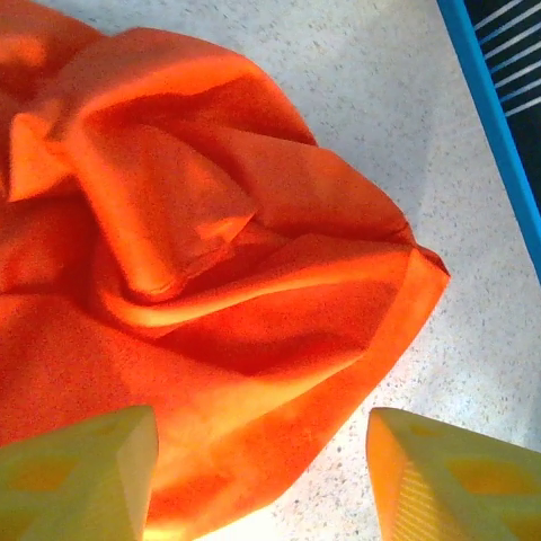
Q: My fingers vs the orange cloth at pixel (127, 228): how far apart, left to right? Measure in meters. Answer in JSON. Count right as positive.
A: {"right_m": -0.050}
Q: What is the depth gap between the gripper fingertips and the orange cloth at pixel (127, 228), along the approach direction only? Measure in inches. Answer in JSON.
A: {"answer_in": 3.3}
